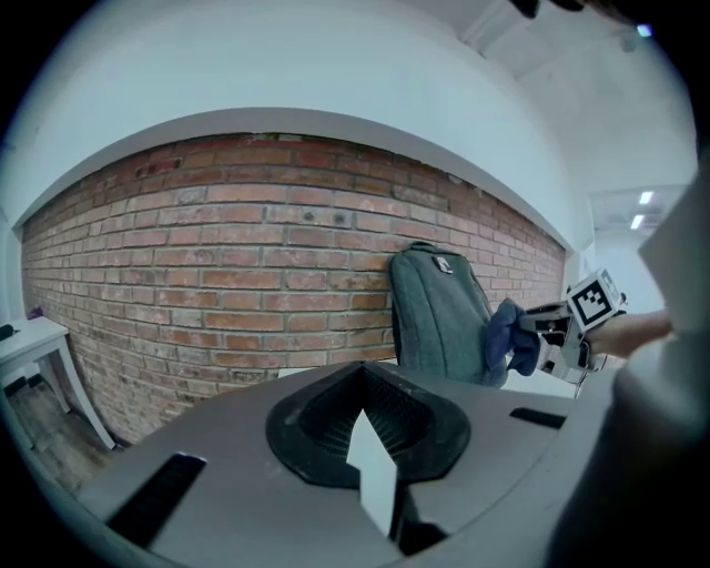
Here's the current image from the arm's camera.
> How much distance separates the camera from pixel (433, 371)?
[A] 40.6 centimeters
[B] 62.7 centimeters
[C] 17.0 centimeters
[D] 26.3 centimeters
D
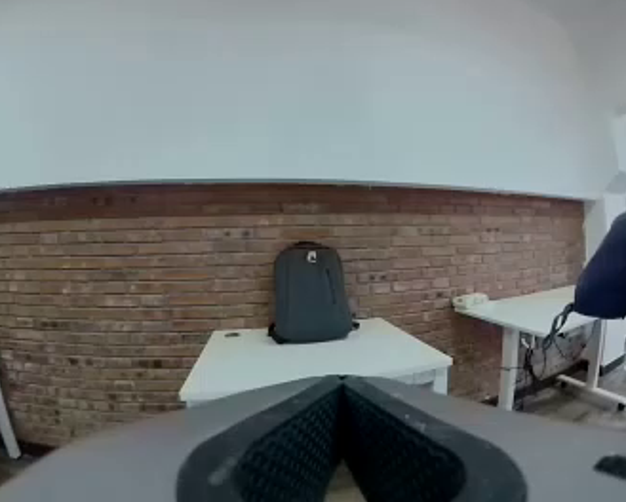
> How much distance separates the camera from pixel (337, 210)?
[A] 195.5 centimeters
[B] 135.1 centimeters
B
